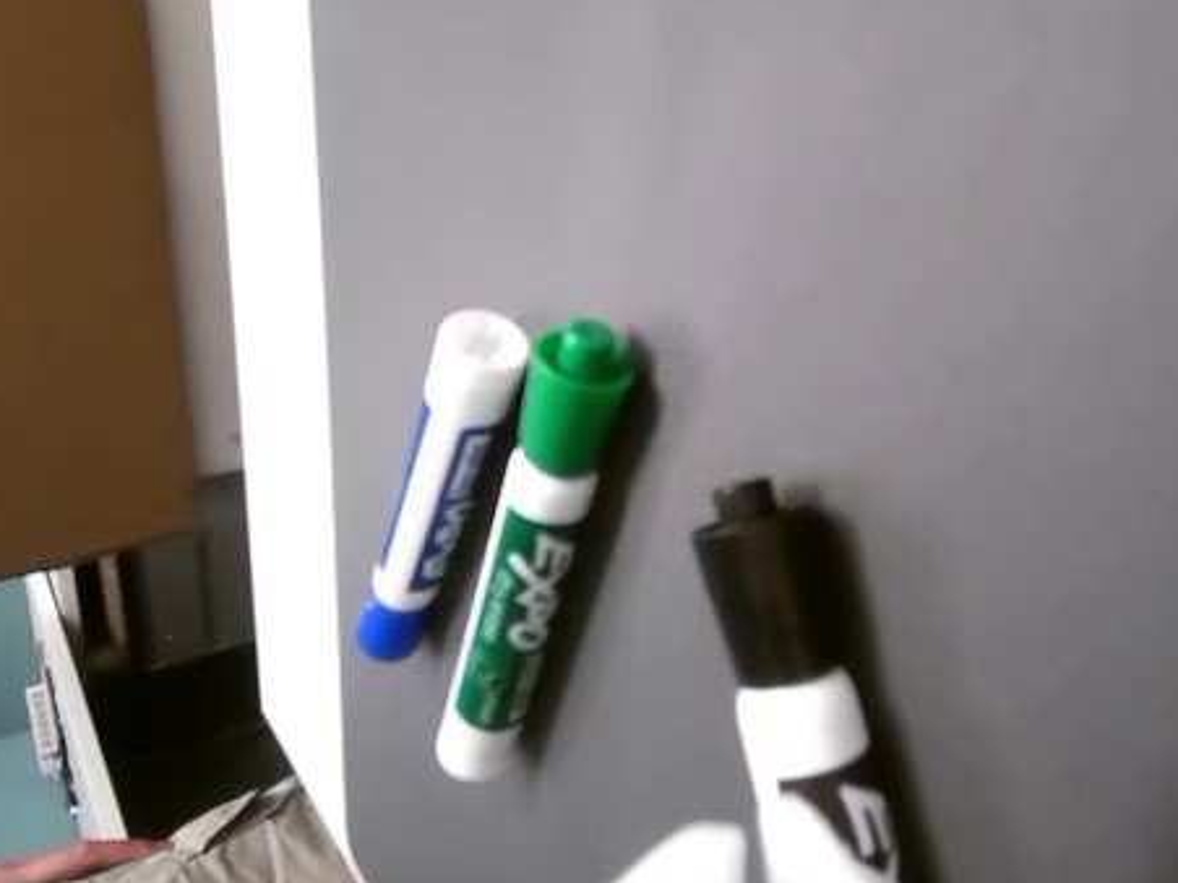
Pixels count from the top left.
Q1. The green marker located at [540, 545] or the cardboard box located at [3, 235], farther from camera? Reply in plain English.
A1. My answer is the cardboard box.

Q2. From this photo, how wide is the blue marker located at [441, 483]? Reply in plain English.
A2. 0.7 in or so.

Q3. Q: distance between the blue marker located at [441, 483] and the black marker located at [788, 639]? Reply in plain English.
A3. They're about 4.3 in apart.

